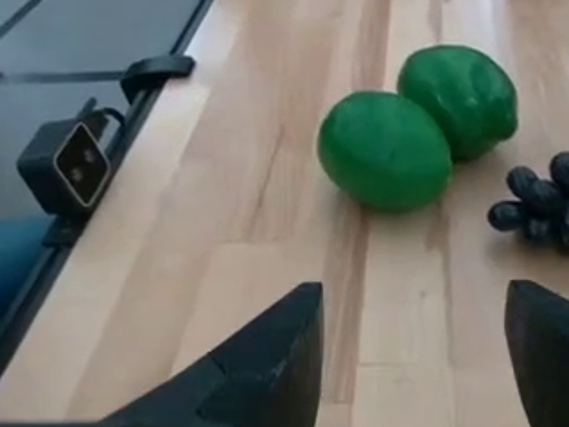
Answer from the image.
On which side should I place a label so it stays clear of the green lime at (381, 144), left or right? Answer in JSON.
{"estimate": "left"}
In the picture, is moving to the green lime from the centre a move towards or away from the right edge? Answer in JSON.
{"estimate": "towards"}
